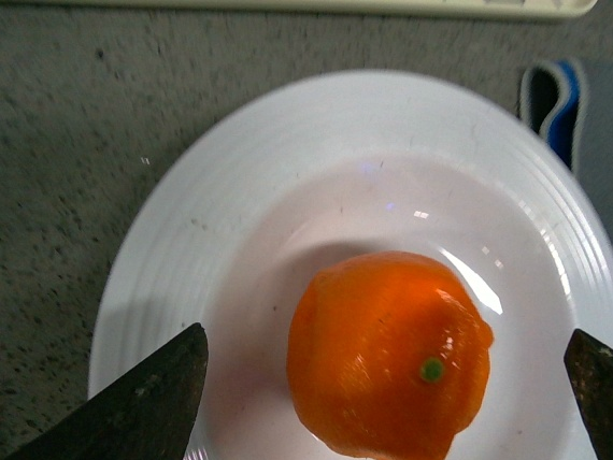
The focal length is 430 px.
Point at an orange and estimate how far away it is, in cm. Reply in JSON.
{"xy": [390, 339], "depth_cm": 12.2}
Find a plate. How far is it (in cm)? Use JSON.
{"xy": [342, 166], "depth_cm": 16.5}
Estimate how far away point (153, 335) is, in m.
0.127
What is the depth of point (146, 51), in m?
0.172
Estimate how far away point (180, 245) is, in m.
0.133
